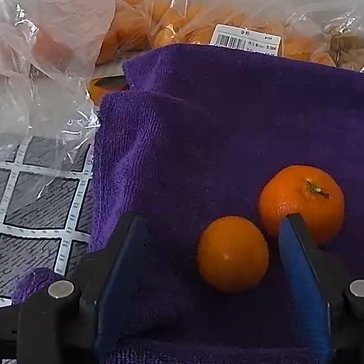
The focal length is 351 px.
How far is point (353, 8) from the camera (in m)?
0.33
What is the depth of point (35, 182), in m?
0.18
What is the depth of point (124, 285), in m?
0.09
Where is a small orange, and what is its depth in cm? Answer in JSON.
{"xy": [233, 253], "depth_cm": 13.6}
